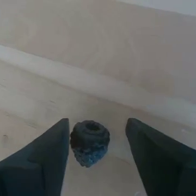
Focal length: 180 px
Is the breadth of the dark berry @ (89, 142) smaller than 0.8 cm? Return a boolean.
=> false
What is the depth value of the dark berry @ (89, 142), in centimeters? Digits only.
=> 8.6
